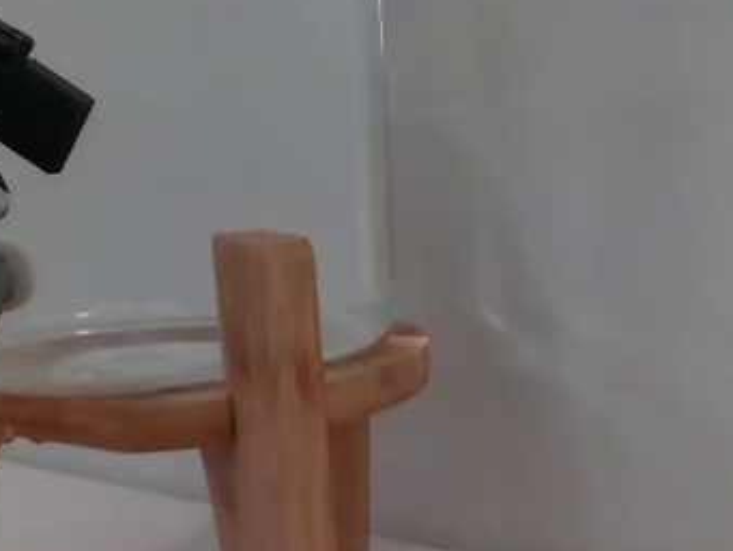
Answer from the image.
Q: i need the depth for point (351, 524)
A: around 49.0 cm
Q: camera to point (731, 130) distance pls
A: around 43.1 cm
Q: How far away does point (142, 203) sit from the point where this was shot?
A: around 33.5 cm
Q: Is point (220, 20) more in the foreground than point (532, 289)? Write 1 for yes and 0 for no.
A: 1
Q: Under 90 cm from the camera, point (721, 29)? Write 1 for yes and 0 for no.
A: 1
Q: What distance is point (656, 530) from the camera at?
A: around 47.3 cm
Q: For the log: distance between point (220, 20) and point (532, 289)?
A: around 19.2 cm
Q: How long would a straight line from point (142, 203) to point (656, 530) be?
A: around 24.0 cm
